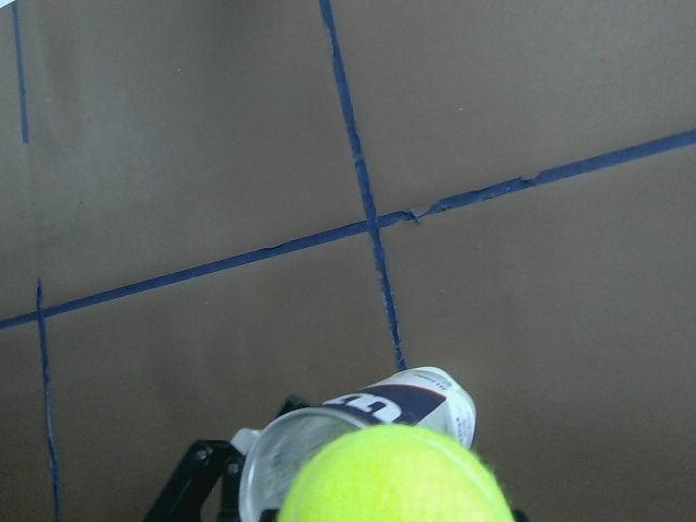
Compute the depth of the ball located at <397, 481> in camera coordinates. Approximately 6.0 inches.
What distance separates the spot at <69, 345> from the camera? Approximately 21.8 inches.
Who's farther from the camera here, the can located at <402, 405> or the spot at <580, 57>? The spot at <580, 57>.
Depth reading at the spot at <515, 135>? Approximately 15.7 inches.
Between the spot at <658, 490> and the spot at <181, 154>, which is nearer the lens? The spot at <658, 490>.
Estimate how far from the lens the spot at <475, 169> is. Approximately 16.1 inches.
